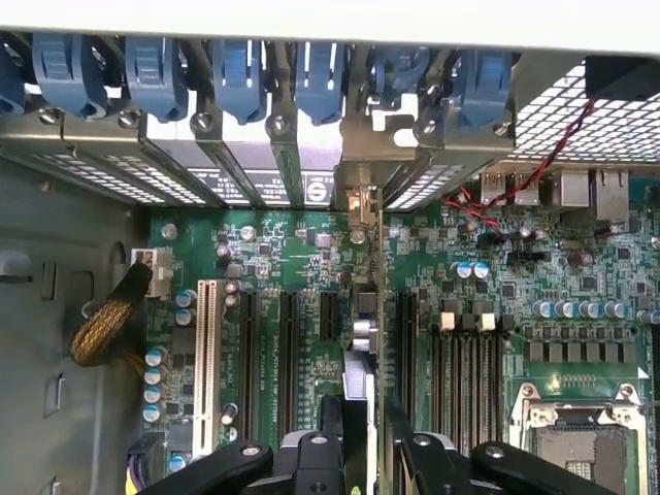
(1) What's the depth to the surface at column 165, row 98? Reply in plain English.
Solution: The surface at column 165, row 98 sits about 98 millimetres away.
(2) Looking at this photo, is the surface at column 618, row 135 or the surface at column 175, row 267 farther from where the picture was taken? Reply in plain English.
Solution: It would be the surface at column 175, row 267.
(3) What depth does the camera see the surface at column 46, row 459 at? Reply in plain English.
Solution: Roughly 146 millimetres from the viewpoint.
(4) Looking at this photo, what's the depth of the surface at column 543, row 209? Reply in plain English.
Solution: Roughly 214 millimetres from the viewpoint.
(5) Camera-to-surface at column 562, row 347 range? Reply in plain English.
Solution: That's 217 millimetres.
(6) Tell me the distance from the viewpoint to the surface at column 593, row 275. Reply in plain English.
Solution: About 224 millimetres from the camera.
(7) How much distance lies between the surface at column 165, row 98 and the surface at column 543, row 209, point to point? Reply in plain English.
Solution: It comes to 193 millimetres.
